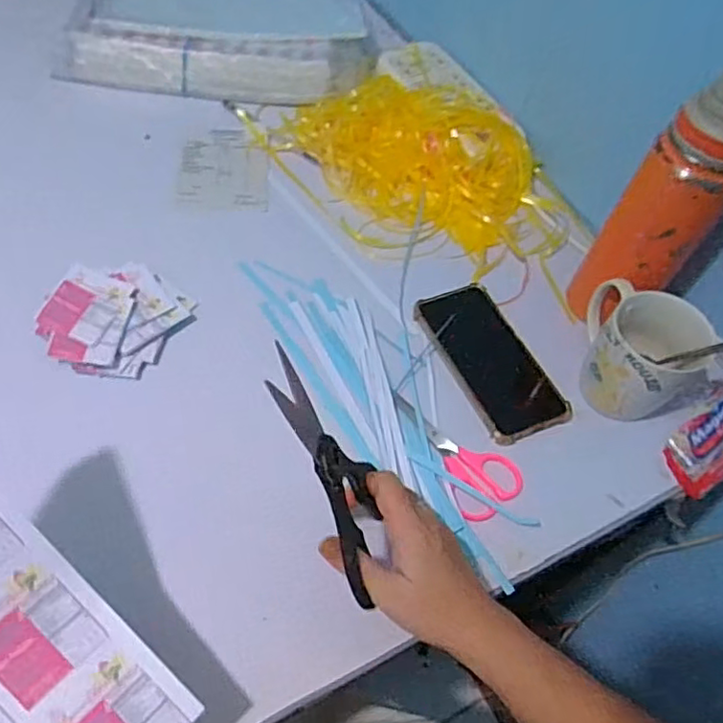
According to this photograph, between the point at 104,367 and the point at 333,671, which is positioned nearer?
the point at 333,671

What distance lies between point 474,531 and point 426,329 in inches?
7.95

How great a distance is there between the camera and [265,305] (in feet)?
2.047

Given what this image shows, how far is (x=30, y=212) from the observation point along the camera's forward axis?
0.612 m

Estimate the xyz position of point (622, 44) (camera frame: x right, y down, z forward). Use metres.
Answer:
(0.255, -0.307, 0.685)

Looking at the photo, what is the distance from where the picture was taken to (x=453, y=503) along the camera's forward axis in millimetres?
517

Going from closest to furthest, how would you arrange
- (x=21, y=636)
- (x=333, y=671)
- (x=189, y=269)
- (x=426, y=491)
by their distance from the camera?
(x=21, y=636) < (x=333, y=671) < (x=426, y=491) < (x=189, y=269)

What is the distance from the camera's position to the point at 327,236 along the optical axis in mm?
685

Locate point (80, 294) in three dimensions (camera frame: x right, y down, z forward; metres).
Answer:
(-0.259, -0.060, 0.574)

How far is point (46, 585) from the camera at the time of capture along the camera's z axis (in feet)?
1.142

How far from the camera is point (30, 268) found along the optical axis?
1.906 ft

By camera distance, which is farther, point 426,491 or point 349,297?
point 349,297

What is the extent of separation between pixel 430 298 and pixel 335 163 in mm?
213

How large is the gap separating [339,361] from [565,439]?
0.703 ft

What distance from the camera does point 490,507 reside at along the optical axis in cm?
52.0

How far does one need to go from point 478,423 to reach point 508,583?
14.6 cm

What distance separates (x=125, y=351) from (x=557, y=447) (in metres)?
0.394

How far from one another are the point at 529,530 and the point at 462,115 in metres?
0.484

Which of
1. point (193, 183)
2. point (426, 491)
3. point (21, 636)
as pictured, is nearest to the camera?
point (21, 636)

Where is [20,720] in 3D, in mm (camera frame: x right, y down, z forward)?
(-192, 202, 319)

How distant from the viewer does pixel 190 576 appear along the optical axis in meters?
0.463

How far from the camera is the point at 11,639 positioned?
33.3 cm

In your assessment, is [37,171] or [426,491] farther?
[37,171]
